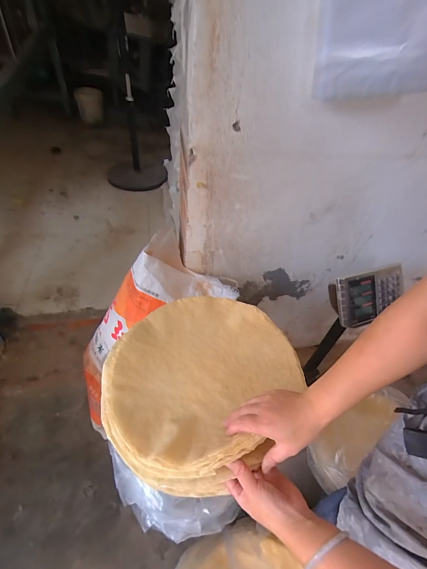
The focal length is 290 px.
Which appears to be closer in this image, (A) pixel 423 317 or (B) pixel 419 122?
(A) pixel 423 317

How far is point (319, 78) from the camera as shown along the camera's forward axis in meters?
0.518

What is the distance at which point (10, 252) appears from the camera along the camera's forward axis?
1.692m

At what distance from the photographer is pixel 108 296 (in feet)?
4.719

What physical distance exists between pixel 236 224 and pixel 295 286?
1.319 feet

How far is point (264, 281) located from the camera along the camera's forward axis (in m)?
0.988

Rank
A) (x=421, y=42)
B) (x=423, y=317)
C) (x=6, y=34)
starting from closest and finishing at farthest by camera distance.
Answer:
(x=423, y=317)
(x=421, y=42)
(x=6, y=34)

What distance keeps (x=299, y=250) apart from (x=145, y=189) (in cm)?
154.2

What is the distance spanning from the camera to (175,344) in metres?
0.583

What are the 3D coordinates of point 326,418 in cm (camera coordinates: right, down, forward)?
(15.2, 18.0, 38.5)

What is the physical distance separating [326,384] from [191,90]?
1.877ft

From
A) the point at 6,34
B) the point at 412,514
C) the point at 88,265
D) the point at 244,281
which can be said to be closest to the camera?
the point at 412,514

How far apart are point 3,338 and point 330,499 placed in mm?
1402

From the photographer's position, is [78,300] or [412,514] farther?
[78,300]

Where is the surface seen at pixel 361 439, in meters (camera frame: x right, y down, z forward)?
(0.378, 0.397, 0.732)

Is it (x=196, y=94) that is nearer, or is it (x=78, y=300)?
(x=196, y=94)

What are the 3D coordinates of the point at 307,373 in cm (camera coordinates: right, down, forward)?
(38.8, 36.8, 118.9)

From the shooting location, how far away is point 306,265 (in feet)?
3.207

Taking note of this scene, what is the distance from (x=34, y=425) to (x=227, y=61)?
1.301 meters

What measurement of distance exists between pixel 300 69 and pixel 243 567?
1.013 m

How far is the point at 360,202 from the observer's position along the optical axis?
2.646ft

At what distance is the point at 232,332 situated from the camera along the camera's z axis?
61.3 centimetres

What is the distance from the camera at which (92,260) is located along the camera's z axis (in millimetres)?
1615
